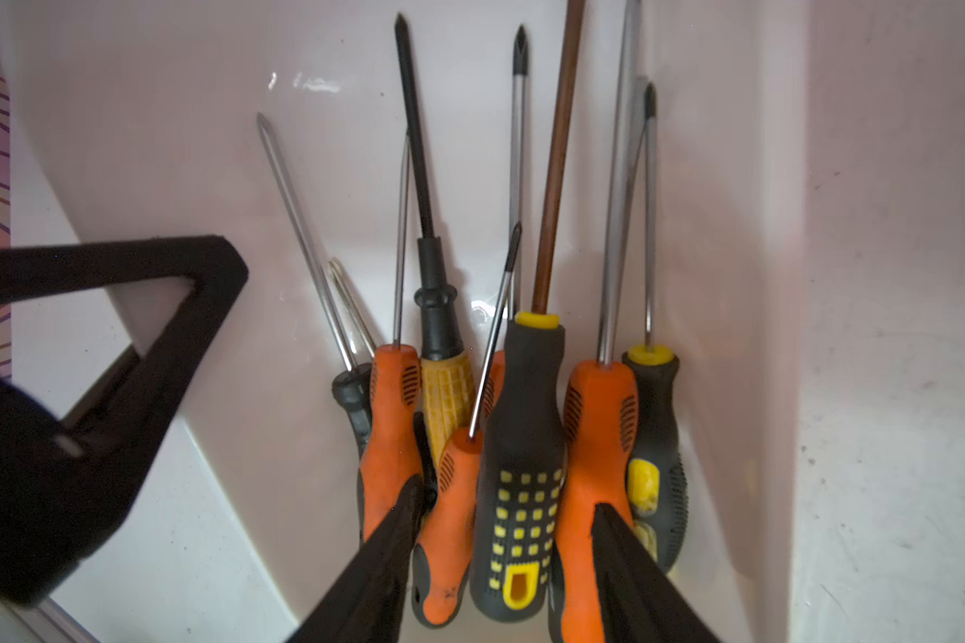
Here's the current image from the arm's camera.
Input: The big orange screwdriver at column 440, row 553 within 4.8 cm of the fingers' ends? Yes or no?
Output: no
